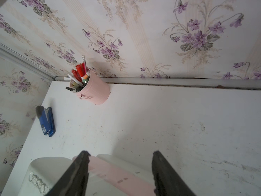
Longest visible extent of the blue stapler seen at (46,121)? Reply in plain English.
About 0.139 m.
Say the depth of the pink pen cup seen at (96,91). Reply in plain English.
It's 0.401 m away.
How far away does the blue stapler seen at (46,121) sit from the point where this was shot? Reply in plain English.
The camera is 0.531 m from the blue stapler seen at (46,121).
